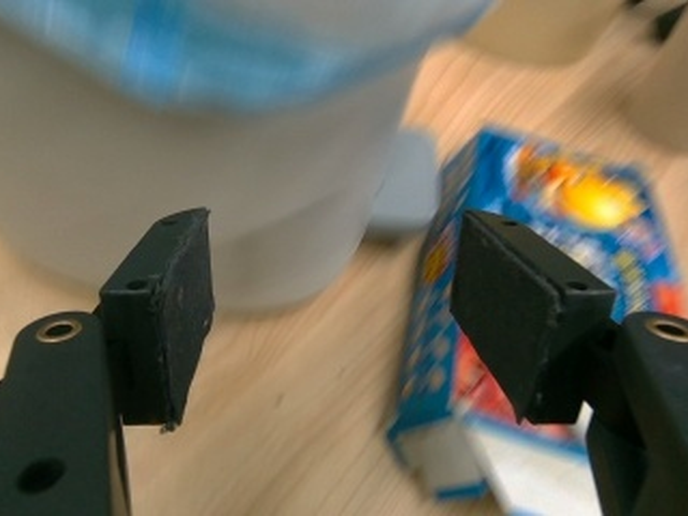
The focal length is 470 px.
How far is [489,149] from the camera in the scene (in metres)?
0.237

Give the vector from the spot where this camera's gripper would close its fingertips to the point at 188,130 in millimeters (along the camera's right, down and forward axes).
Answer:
(-40, -35, 6)

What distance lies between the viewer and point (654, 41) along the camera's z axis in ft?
1.389

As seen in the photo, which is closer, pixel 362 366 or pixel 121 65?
pixel 121 65

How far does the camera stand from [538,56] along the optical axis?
0.358m

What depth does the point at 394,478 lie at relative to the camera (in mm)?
177

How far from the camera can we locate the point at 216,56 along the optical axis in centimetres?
8.6

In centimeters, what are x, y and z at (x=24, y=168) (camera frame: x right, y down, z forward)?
(-10.3, -2.9, 14.1)

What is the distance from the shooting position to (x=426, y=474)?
0.566 ft

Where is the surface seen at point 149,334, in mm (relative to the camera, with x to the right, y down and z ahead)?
(-31, 12, 71)

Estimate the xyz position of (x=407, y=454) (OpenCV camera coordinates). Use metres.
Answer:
(0.023, 0.074, 0.178)

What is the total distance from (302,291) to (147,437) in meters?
0.085

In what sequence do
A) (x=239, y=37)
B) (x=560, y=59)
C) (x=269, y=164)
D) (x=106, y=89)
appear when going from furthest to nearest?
(x=560, y=59) → (x=269, y=164) → (x=106, y=89) → (x=239, y=37)

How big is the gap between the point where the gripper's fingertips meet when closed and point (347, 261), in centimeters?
10.2

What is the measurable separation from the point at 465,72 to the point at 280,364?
0.878 feet

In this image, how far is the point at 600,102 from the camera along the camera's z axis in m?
0.354

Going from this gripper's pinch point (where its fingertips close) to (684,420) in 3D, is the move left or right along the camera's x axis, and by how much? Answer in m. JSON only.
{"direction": "right", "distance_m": 0.040}

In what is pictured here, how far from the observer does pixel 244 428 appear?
179 mm

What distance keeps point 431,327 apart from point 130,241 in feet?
0.394

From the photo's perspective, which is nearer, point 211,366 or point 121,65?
point 121,65

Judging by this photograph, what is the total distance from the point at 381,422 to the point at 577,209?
13.1 cm

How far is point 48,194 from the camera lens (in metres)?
0.149

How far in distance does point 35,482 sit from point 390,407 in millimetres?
160

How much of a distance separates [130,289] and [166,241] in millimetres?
17

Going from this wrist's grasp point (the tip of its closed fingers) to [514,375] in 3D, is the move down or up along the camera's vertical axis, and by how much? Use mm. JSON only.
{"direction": "down", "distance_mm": 19}

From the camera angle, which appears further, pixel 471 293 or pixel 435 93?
pixel 435 93

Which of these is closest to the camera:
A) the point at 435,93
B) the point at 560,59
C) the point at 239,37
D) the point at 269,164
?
the point at 239,37
